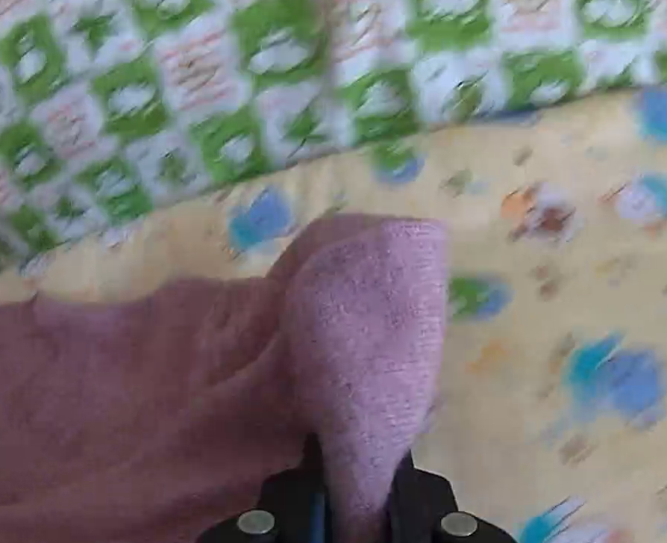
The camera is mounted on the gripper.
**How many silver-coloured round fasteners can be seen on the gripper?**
There are two of them.

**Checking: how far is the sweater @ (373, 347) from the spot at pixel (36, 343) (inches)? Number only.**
7.8

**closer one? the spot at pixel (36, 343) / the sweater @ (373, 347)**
sweater @ (373, 347)

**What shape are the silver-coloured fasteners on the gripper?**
Round

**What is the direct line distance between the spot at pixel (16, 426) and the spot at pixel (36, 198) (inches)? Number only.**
5.4

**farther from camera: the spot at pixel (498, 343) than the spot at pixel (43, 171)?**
No.

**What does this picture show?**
A black gripper holds a fold of dusty pink fabric above a yellow printed cloth, with a green and white checked cloth behind it.

